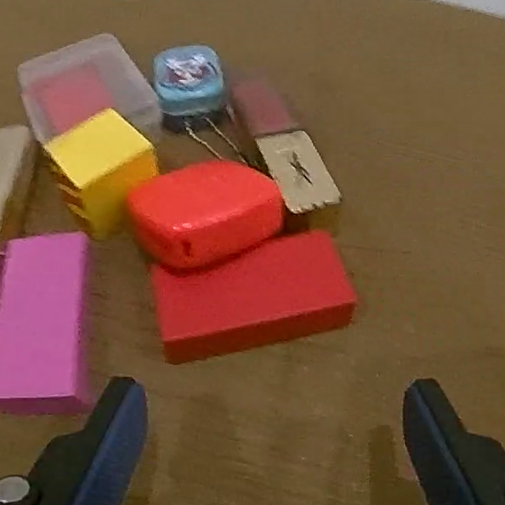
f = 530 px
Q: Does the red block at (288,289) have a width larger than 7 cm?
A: Nope.
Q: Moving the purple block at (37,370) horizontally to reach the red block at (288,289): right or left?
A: Right.
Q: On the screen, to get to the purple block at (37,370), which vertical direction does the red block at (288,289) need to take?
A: Down.
